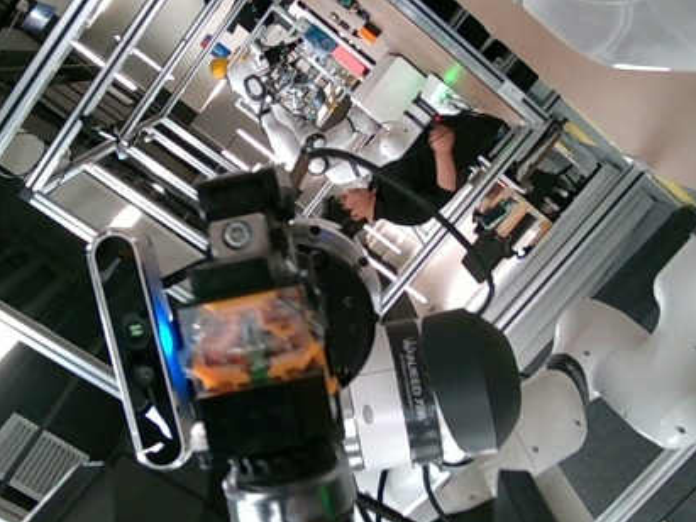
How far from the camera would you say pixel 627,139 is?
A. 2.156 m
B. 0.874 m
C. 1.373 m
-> C
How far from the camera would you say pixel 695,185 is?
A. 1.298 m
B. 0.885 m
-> A
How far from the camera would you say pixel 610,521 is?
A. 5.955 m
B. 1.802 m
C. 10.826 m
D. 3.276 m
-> B
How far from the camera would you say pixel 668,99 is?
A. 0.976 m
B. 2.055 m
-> A
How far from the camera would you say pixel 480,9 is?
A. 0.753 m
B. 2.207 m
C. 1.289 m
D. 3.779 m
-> C
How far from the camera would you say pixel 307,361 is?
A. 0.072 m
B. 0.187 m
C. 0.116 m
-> B
